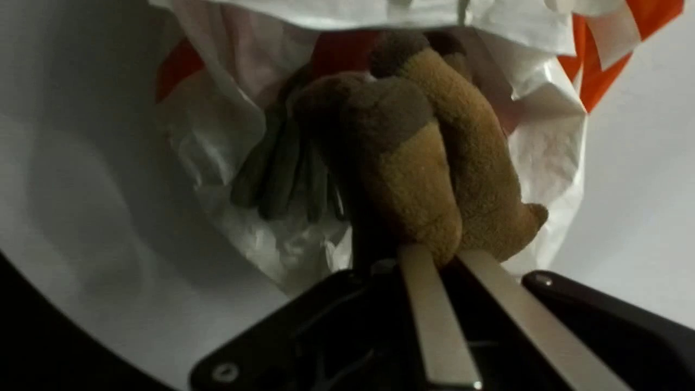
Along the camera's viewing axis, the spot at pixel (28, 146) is 37.6 cm out.
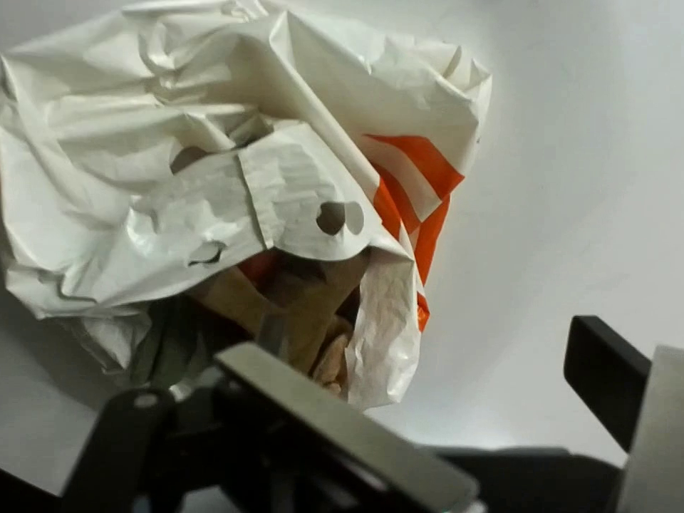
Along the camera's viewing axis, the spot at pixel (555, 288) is 46.4 cm out.
